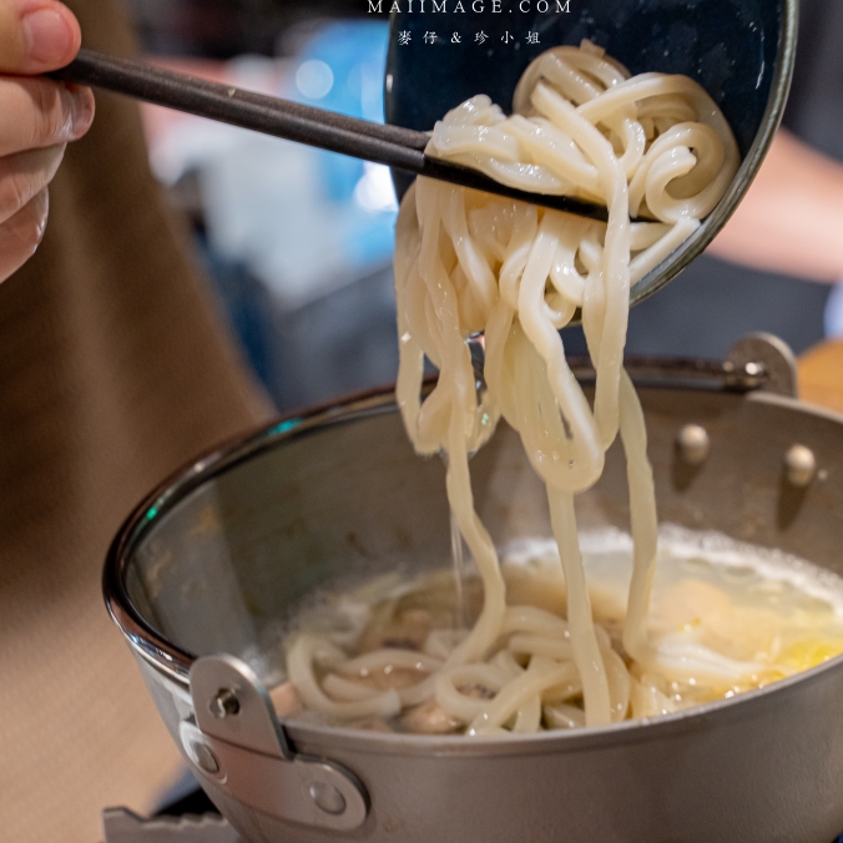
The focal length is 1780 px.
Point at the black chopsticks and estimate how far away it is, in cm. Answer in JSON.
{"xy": [294, 126], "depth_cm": 44.2}
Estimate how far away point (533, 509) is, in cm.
59.4
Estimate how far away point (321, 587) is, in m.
0.576
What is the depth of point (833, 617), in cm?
53.7
